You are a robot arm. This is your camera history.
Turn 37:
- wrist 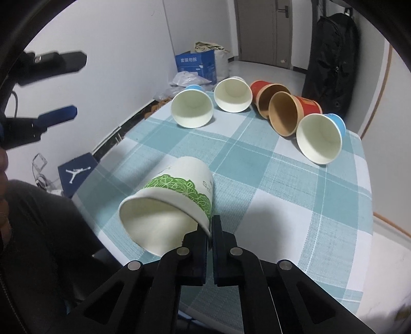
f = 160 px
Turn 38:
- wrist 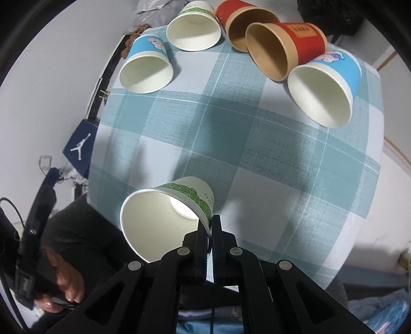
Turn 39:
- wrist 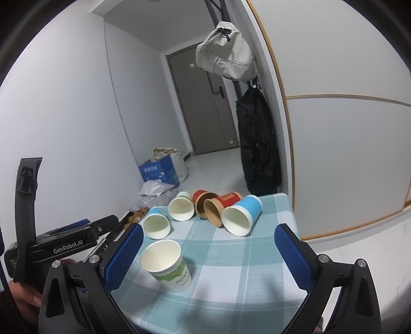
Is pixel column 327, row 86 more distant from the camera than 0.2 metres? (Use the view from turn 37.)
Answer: Yes
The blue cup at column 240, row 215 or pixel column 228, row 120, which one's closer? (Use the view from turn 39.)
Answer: The blue cup at column 240, row 215
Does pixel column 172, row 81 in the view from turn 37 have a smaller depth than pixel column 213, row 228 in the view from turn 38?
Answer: No
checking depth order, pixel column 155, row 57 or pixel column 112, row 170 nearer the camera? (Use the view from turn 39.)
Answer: Pixel column 112, row 170
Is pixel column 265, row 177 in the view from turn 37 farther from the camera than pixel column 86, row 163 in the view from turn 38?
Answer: No
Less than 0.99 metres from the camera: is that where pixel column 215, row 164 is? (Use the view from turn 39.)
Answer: No
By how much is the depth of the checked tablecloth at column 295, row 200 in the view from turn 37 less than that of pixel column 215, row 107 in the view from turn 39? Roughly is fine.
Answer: 2.30 metres
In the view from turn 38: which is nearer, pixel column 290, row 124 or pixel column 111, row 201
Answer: Pixel column 290, row 124
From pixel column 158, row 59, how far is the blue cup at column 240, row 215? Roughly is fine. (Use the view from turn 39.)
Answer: ~2.92 metres
